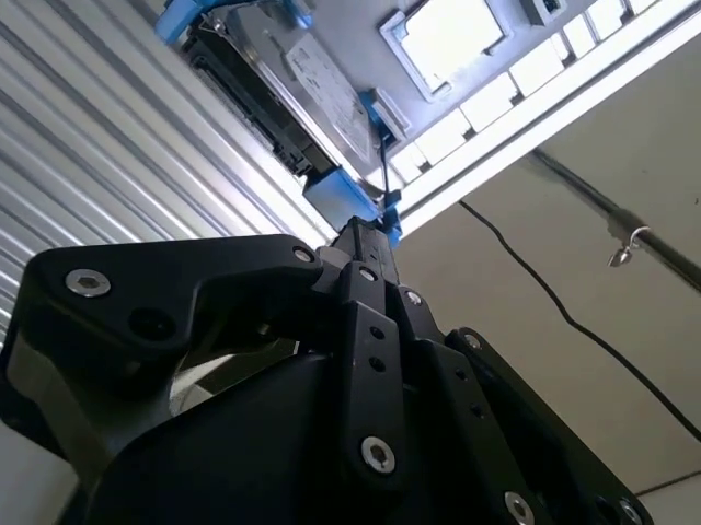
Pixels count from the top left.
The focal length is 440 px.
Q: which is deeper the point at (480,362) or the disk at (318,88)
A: My answer is the disk at (318,88).
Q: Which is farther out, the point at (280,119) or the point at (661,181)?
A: The point at (661,181), by depth.
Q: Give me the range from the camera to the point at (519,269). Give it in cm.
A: It's roughly 138.4 cm from the lens.
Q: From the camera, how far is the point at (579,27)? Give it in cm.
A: Around 28.0 cm.
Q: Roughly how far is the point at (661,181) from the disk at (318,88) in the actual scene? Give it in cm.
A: Close to 136.9 cm.
